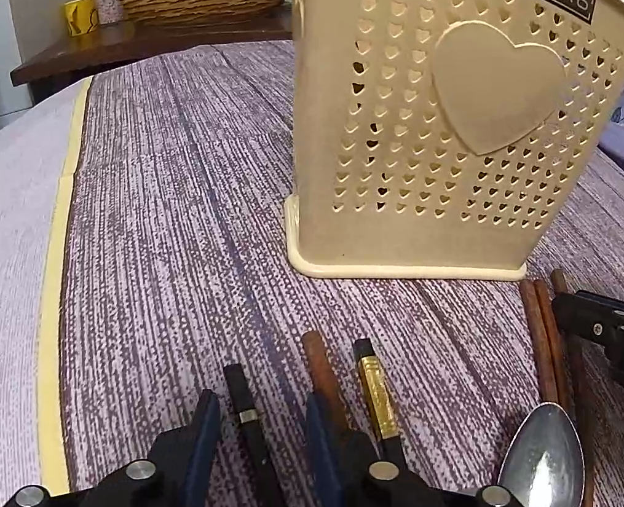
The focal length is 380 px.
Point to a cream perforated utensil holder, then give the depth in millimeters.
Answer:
(443, 123), 122 millimeters

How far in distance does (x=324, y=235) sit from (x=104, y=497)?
126mm

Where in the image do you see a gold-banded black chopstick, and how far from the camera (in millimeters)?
(373, 388), 127 millimeters

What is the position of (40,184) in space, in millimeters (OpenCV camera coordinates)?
(-183, -54, 208)

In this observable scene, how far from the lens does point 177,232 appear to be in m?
0.183

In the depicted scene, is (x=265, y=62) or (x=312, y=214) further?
(x=265, y=62)

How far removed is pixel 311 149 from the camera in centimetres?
13.0

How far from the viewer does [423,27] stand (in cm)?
9.6

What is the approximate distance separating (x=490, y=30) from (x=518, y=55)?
0.046 feet

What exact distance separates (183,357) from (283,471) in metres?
0.057

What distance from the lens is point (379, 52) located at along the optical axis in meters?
0.102

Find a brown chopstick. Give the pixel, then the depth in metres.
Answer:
(318, 360), 0.135 metres

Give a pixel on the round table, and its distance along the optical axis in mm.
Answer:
(155, 185), 210 mm

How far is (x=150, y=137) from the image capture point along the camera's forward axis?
258 mm

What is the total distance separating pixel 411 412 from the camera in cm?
12.8

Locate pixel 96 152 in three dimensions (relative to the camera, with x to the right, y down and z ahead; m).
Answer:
(-0.155, -0.080, 0.240)

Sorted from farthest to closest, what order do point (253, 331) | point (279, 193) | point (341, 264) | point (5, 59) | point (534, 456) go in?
point (5, 59), point (279, 193), point (341, 264), point (253, 331), point (534, 456)

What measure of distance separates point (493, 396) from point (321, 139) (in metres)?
0.120

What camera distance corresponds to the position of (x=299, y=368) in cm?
13.6

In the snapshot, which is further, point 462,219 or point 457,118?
point 462,219

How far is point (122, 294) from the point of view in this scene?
0.495ft
